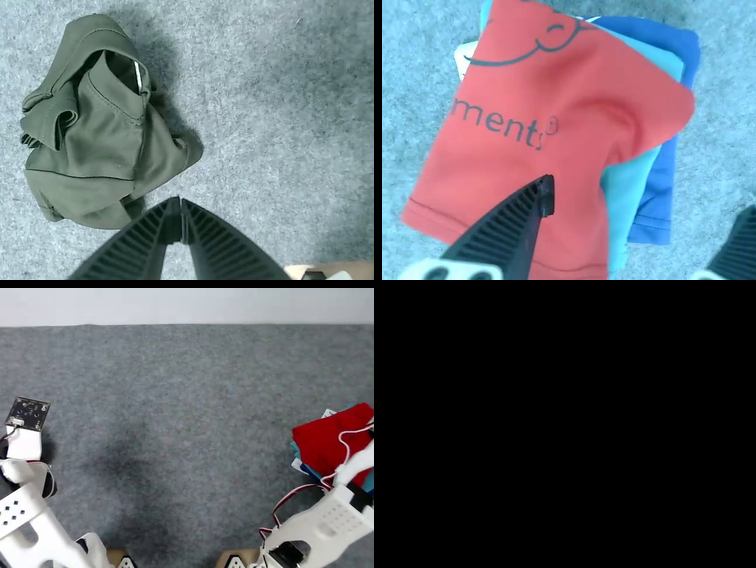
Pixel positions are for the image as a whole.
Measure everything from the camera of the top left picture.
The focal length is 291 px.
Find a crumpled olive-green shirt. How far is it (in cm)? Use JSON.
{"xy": [98, 132], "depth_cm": 22.2}
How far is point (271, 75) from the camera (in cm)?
23.3
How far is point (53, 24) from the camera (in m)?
0.275
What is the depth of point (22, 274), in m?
0.318
